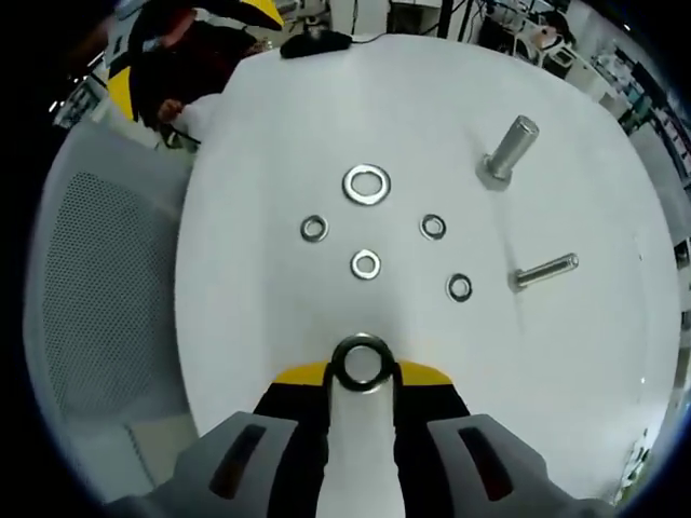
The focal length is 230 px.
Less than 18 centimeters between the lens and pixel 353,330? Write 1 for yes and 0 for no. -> 1
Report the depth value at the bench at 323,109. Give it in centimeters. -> The bench at 323,109 sits about 18.6 centimeters away.
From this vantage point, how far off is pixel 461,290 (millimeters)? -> It's 137 millimeters away.
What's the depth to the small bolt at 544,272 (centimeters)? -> Depth: 10.2 centimeters.
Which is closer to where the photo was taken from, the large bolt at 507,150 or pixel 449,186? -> It's the large bolt at 507,150.
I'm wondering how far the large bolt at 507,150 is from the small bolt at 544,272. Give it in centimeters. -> I'd say 8.6 centimeters.
